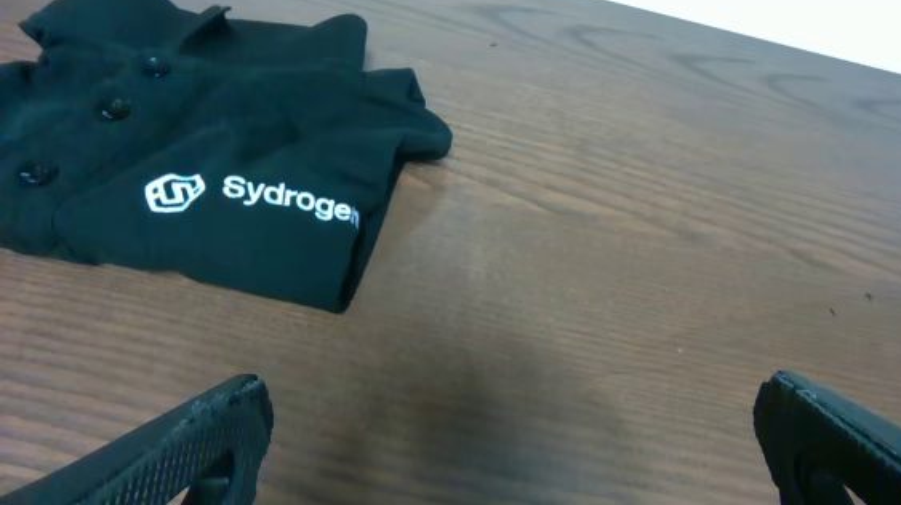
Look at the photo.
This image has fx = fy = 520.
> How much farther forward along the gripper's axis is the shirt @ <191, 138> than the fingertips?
0.165 meters
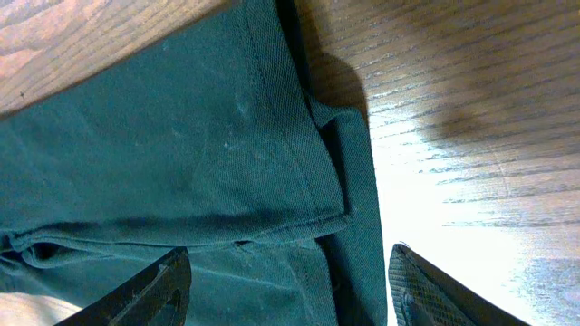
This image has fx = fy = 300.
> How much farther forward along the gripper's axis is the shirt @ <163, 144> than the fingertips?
0.105 meters
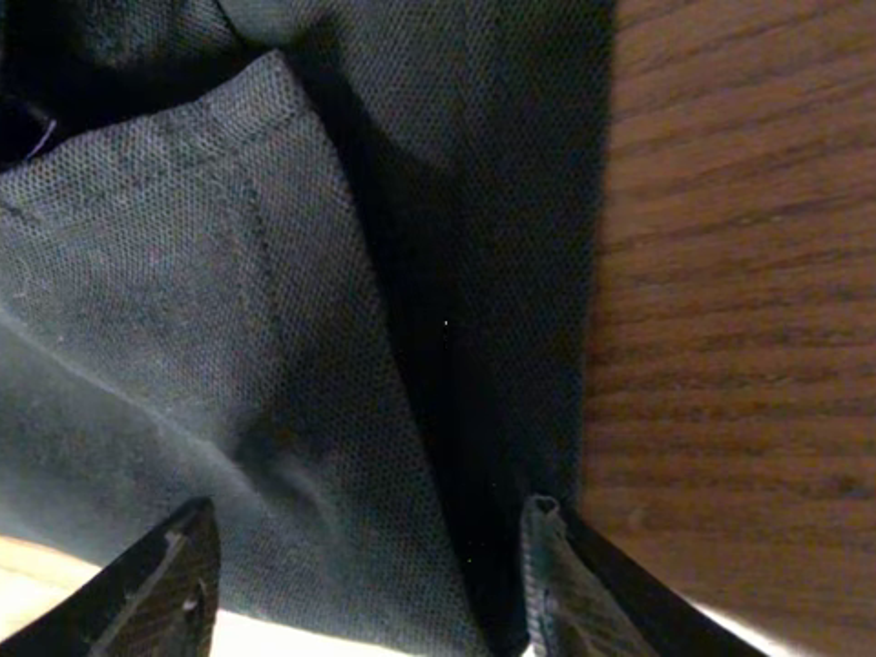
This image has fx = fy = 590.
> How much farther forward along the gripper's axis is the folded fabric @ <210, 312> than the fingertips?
0.021 meters
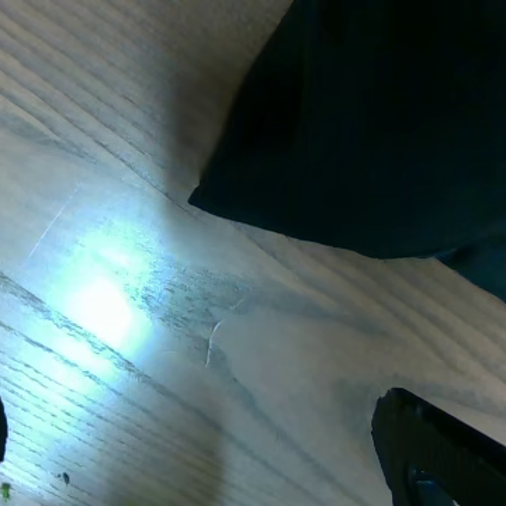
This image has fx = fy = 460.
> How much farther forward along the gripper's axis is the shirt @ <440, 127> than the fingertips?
0.109 meters
